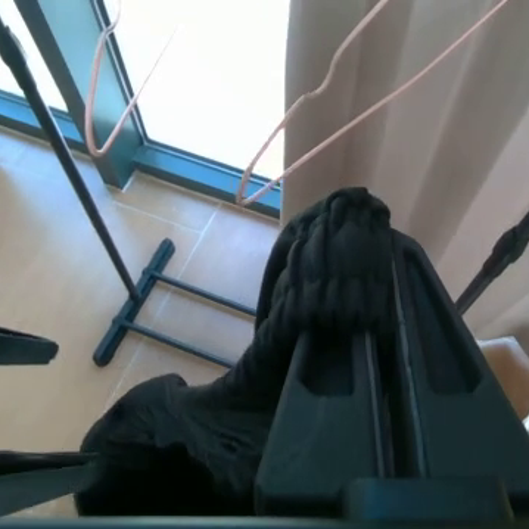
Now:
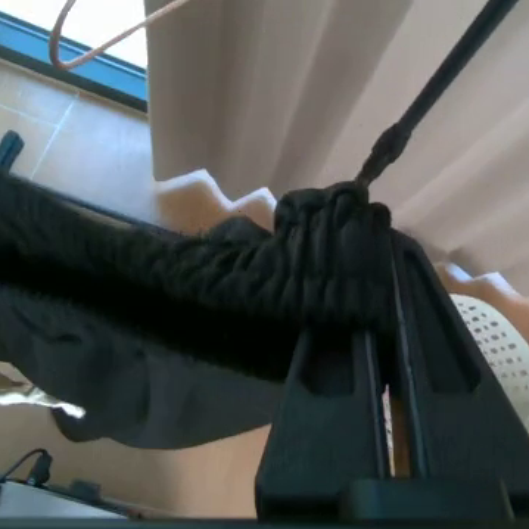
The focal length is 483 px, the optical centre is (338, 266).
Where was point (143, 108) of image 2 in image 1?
[276, 215]
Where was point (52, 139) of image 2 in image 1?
[197, 244]
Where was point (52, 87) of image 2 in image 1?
[200, 201]
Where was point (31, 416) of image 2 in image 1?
hidden
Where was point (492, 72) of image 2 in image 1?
out of view
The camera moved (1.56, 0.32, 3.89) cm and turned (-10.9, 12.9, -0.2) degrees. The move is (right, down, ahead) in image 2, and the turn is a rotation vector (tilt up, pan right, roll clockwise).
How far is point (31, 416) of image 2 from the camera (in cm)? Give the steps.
Match in image 1: hidden, so can't triangulate
Estimated depth ≈ 109.0 cm
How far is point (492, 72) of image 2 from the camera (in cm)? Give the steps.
Match in image 1: out of view, so can't triangulate
Estimated depth ≈ 77.6 cm
